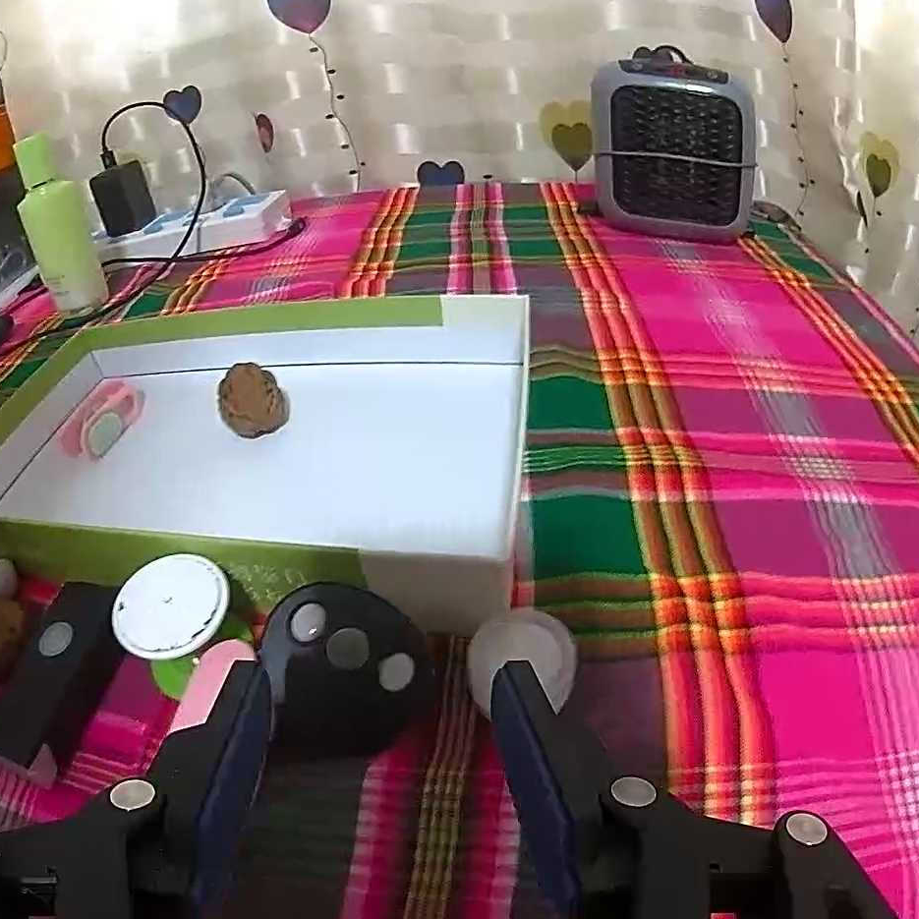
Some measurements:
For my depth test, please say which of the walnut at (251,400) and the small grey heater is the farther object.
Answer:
It would be the small grey heater.
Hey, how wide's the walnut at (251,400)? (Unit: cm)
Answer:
About 2.6 cm across.
